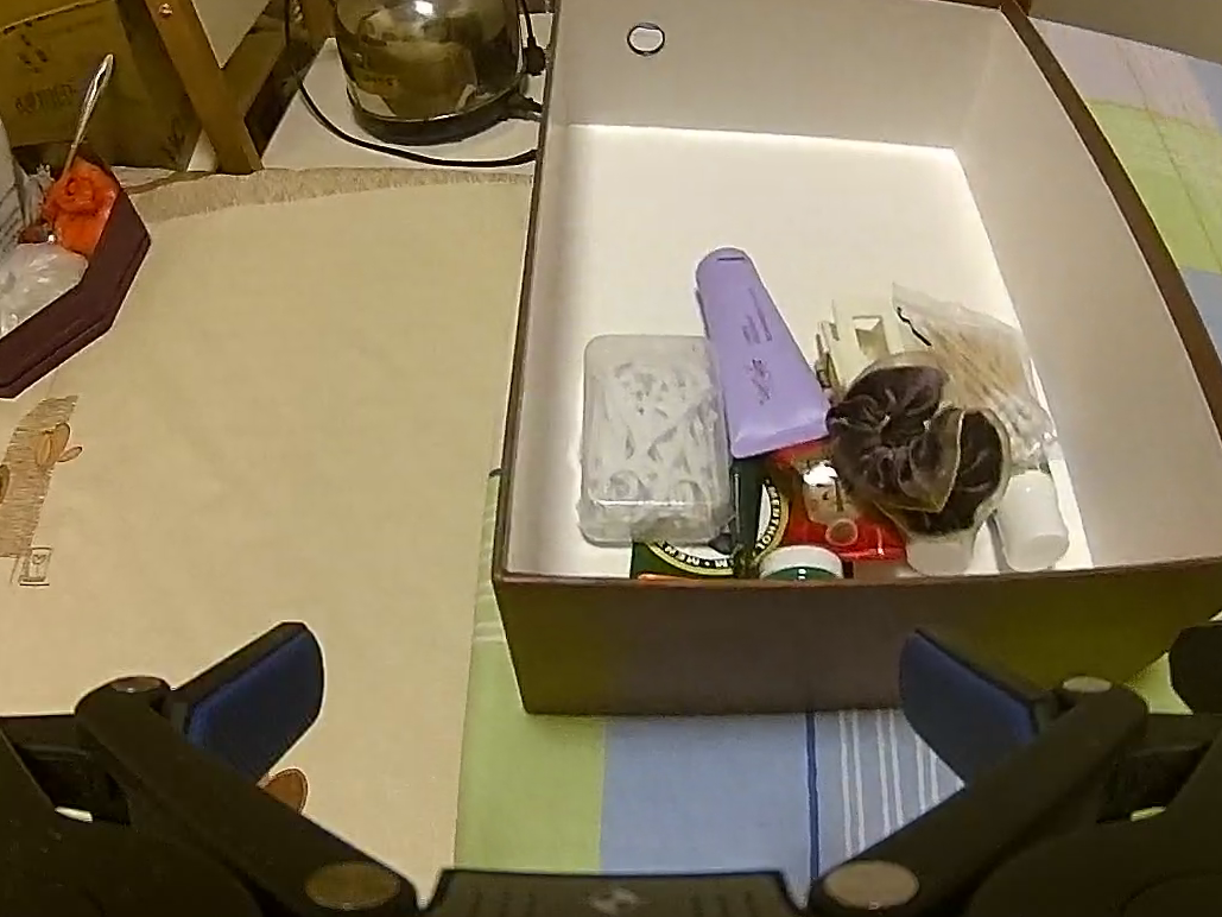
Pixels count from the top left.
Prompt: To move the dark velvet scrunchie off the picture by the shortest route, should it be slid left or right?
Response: right

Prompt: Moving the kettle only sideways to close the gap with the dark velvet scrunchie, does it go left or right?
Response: right

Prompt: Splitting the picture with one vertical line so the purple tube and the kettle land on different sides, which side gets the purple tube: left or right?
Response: right

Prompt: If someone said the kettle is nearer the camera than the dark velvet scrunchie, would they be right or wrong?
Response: wrong

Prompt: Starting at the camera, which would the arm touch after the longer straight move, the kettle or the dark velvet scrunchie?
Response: the kettle

